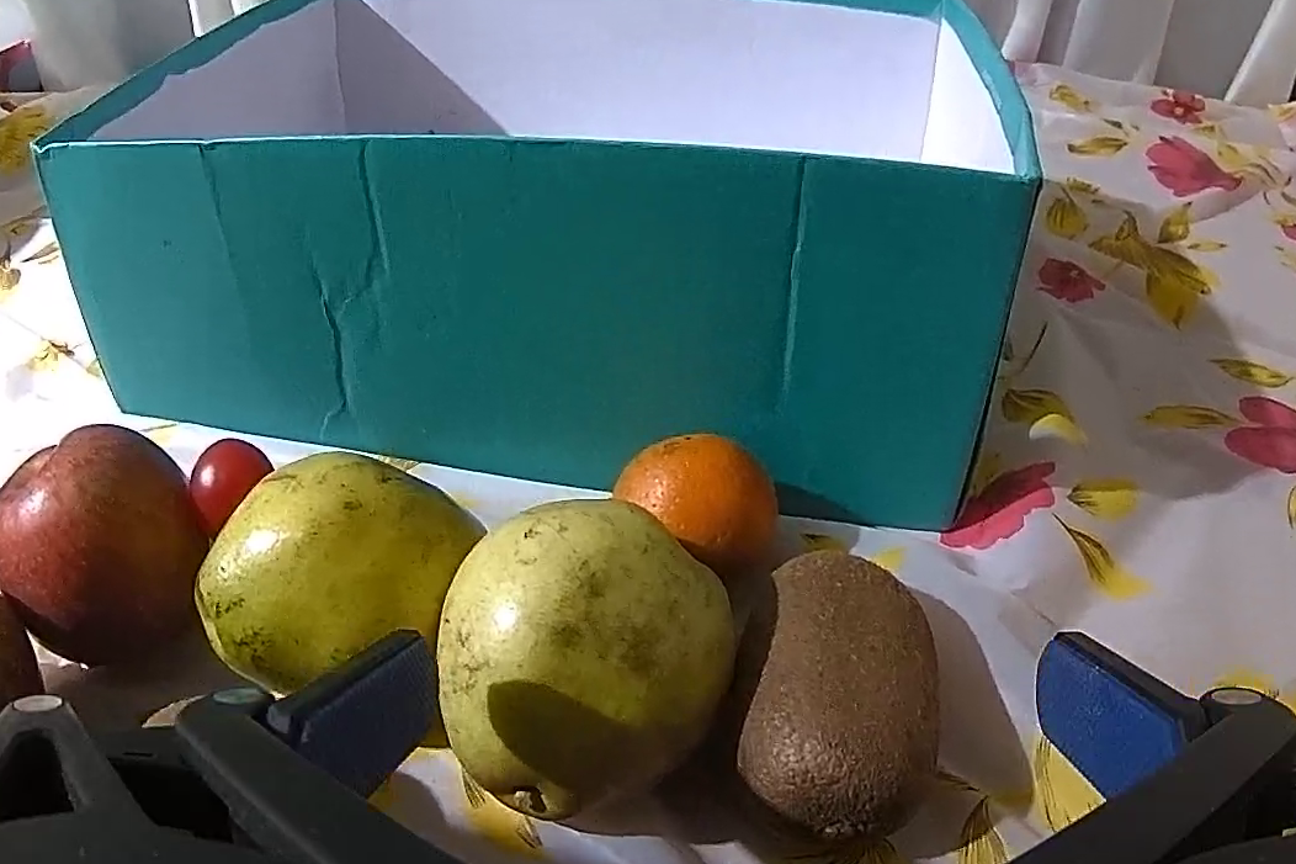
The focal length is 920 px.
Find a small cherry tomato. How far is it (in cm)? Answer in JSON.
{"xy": [226, 471], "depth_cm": 20.4}
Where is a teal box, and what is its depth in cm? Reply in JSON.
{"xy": [534, 221], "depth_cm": 20.6}
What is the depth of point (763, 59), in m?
0.37
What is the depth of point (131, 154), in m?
0.20
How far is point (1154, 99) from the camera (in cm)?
56.6
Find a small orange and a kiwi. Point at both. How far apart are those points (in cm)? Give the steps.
Small orange: pixel (705, 487), depth ≈ 21.6 cm
Kiwi: pixel (834, 705), depth ≈ 17.3 cm
Difference across the image ≈ 4.8 cm
Depth difference = 21.6 - 17.3 = 4.3 cm
Total distance = √(difference across the image² + depth difference²) = √(4.8² + 4.3²) = 6.4 cm
